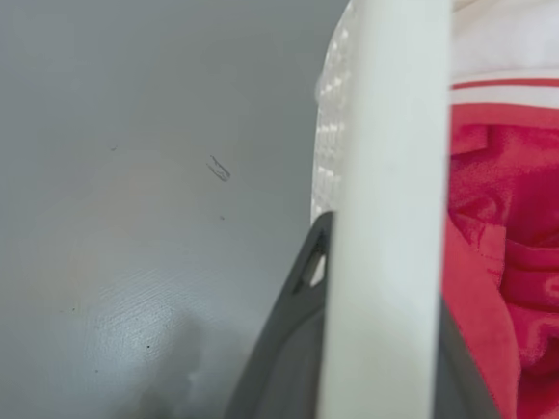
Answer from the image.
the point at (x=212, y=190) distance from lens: 15 inches
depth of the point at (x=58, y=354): 15 inches
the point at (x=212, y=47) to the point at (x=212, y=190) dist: 4 inches
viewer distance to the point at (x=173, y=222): 15 inches
